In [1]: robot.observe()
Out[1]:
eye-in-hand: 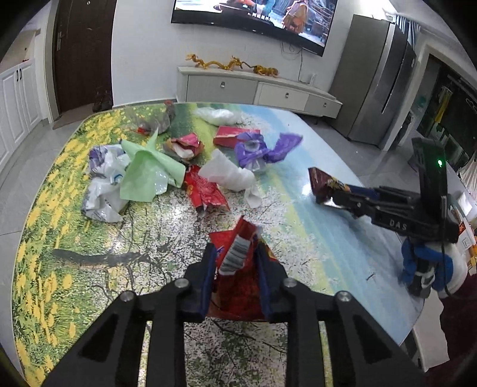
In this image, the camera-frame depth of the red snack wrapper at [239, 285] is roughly 100 millimetres.
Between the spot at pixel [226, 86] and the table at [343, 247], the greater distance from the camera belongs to the spot at pixel [226, 86].
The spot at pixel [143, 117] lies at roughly 264 millimetres from the camera.
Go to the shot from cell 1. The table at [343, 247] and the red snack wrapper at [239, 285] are 161 millimetres apart.
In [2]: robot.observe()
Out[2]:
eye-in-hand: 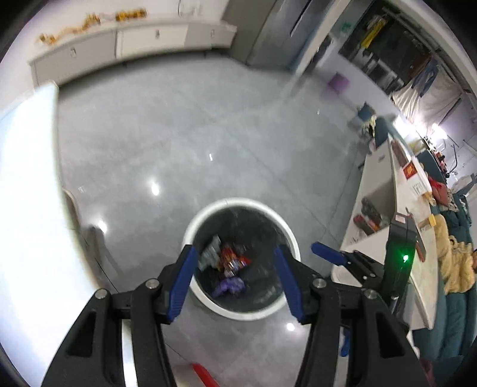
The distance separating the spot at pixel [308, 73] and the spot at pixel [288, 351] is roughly 3496 millimetres.
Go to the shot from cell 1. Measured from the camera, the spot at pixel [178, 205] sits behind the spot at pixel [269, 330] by 71 millimetres.
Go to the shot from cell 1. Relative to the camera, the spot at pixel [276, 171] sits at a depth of 267 millimetres.
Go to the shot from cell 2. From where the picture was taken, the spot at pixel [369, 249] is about 462 millimetres away.
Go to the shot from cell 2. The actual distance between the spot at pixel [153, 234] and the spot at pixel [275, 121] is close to 981 millimetres.
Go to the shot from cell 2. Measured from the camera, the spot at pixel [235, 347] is 440 millimetres away.
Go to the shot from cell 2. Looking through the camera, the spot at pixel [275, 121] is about 1089 millimetres away.
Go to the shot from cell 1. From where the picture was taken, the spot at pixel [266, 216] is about 207 millimetres away.
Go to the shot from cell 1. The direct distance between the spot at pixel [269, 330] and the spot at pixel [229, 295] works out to 66 millimetres.
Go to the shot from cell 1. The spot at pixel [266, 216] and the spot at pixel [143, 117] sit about 260 millimetres from each other.
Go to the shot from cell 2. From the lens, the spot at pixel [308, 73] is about 2404 millimetres away.
